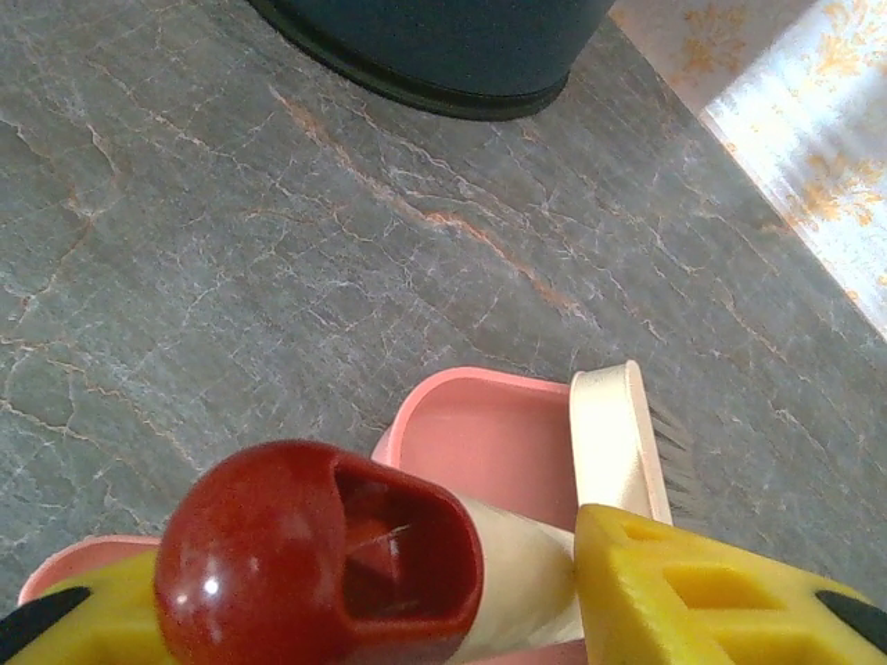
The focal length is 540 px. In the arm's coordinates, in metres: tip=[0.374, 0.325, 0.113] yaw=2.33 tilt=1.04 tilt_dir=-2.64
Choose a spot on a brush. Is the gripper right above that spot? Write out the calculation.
Brush: at (610, 444)
Spot straight below the gripper: (451, 531)
Gap right in the picture: about 0.073 m
Gap up in the picture: about 0.037 m
Picture right, in the arm's axes = (cos(yaw), sin(yaw)) = (cos(2.33), sin(2.33)) = (-0.688, 0.725)
Picture up, in the arm's axes = (-sin(yaw), cos(yaw)) = (-0.725, -0.688)
Move = gap right * picture right + gap up * picture up = 0.073 * (-0.688, 0.725) + 0.037 * (-0.725, -0.688) = (-0.077, 0.027) m
Goal = tip + move = (0.374, 0.325) + (-0.077, 0.027) = (0.297, 0.352) m
Distance to move = sqrt((-0.077)^2 + 0.027^2) = 0.082 m
Lined up (within 0.02 m)? 0.082 >= 0.02, so no
